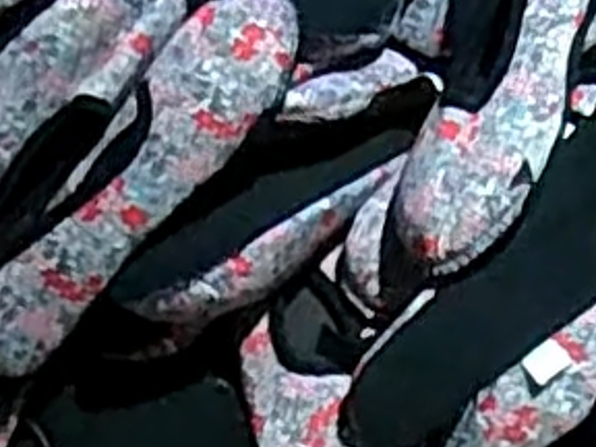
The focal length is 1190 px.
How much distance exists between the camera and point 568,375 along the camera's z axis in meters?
0.621

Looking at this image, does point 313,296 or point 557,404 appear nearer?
point 557,404

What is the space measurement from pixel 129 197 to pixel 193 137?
4.7 cm

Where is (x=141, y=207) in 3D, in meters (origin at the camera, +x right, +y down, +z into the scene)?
(-0.083, -0.009, 0.662)

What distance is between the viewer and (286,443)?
26.22 inches

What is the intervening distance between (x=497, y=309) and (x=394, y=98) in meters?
0.154

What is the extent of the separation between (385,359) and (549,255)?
109 millimetres

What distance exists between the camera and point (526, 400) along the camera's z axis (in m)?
0.625

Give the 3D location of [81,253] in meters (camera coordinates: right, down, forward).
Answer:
(-0.114, 0.016, 0.668)

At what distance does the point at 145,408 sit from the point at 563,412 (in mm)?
250

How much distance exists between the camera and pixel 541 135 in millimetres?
635

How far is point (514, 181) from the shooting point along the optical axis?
24.89 inches

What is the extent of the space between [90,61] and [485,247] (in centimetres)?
24.3

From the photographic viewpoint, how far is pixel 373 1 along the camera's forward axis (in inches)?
28.17

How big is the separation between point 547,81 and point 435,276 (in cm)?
12.7

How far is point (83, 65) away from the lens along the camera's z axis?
0.685 m

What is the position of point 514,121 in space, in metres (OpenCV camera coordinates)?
(0.118, -0.056, 0.647)

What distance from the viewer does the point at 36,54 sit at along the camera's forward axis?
677mm

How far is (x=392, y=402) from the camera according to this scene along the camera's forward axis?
64.7cm

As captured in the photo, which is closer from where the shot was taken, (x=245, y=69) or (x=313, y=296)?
(x=245, y=69)
